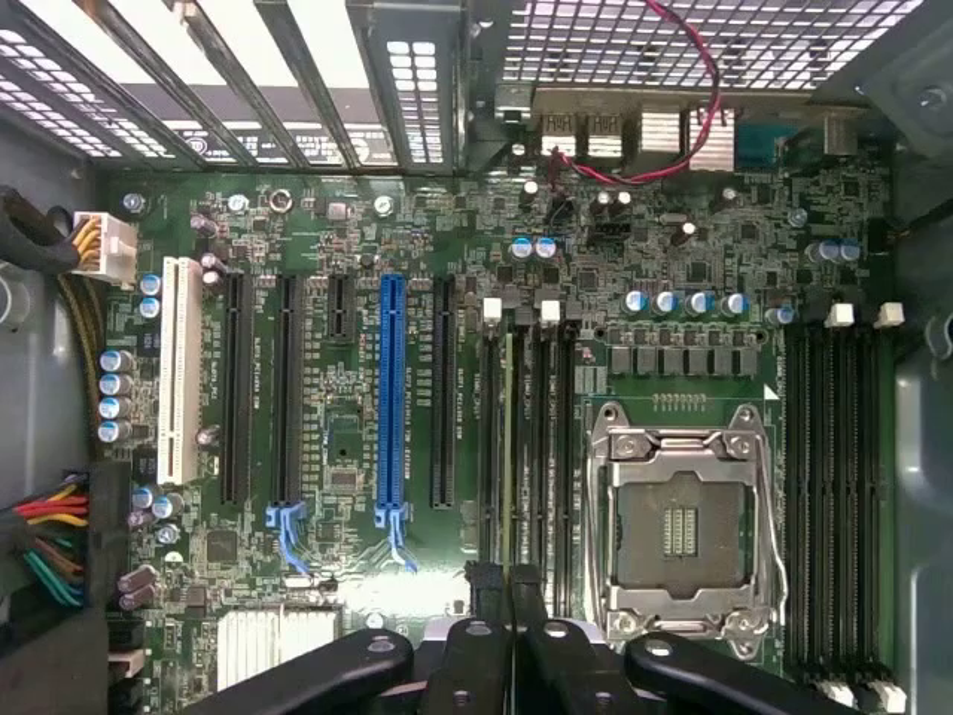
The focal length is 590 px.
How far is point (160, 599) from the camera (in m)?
0.230
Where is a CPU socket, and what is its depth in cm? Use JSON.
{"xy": [682, 559], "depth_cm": 23.3}
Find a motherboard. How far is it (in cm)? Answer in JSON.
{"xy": [389, 383], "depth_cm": 23.0}
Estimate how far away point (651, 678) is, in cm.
8.8
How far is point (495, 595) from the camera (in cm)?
11.9
